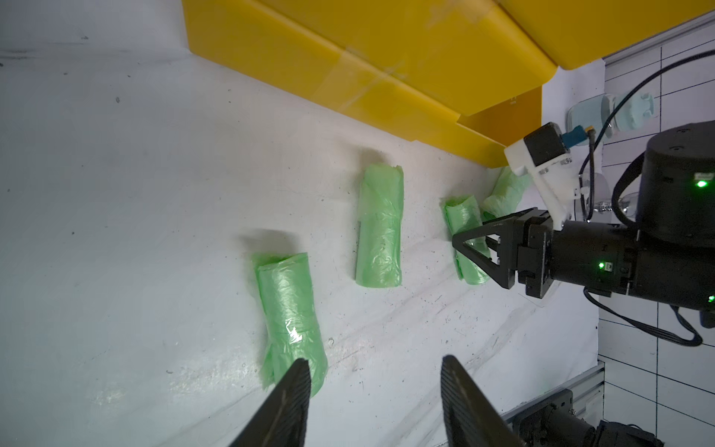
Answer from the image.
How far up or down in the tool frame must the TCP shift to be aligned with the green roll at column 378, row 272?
4.8 cm down

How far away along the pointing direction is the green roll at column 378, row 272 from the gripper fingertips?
11.9 cm

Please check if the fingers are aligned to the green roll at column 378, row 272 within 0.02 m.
no

